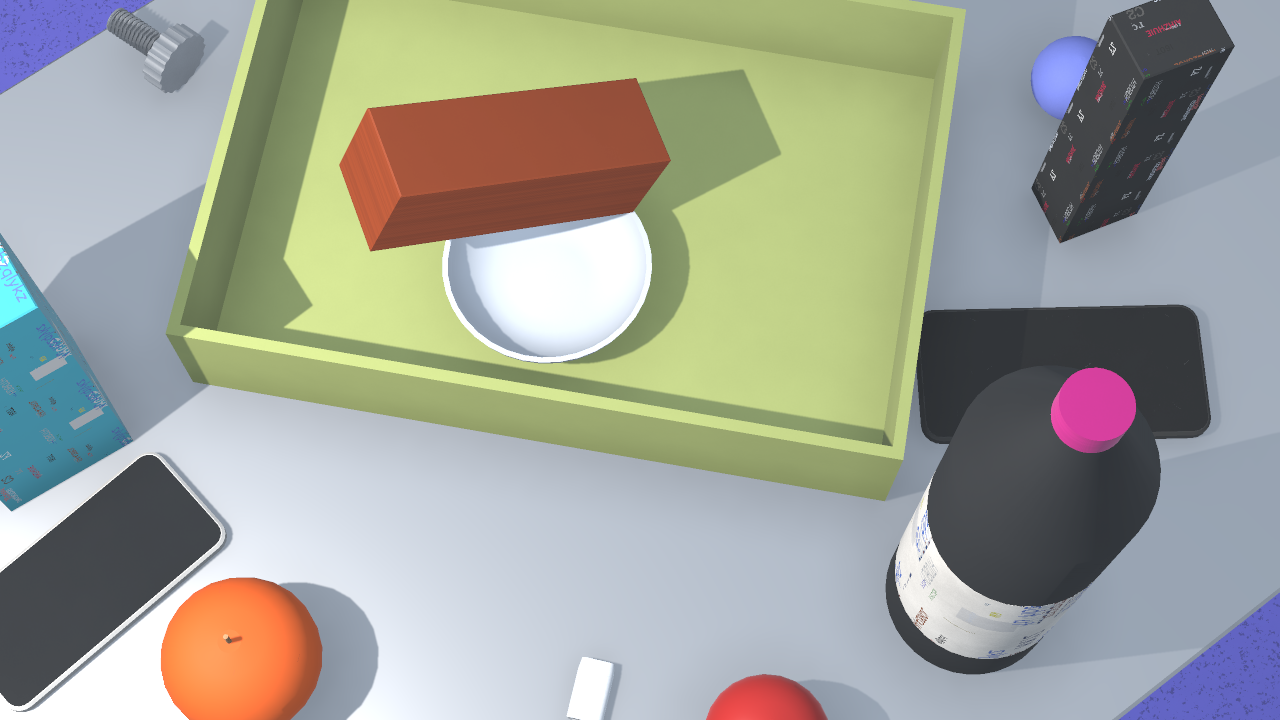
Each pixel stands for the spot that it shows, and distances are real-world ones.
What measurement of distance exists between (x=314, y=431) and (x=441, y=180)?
0.177 m

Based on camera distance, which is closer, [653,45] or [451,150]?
[451,150]

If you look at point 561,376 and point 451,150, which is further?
point 561,376

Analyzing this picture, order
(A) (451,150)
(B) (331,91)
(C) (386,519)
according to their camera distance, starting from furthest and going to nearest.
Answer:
(B) (331,91), (C) (386,519), (A) (451,150)

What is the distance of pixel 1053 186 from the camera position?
1.148m

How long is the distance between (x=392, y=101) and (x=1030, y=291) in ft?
1.233

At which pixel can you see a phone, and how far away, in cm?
(1065, 339), 114.4 cm

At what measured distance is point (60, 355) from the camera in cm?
99.1

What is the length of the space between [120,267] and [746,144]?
0.357 metres

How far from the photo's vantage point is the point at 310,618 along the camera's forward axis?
1.049 meters

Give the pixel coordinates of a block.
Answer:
(501,162)

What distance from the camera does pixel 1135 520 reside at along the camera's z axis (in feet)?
2.850

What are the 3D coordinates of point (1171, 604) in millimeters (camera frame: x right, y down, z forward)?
(280, 129, 1103)

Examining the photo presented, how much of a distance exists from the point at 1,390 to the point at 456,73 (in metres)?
0.340

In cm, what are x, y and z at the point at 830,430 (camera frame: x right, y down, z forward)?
(10.3, 3.8, 113.0)

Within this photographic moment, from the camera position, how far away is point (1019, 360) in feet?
3.737

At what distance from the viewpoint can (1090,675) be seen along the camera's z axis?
1089 millimetres

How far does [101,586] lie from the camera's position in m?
1.090

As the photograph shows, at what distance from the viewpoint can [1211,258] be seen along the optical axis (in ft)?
3.838
